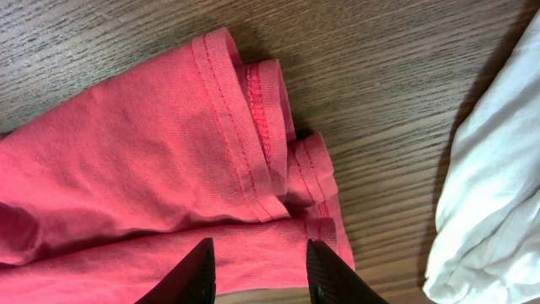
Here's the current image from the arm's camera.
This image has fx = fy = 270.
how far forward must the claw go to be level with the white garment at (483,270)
Approximately 0.056 m

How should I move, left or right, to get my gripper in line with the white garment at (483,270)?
Right

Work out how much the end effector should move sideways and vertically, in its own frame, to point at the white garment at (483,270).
Right 0.139 m; down 0.072 m

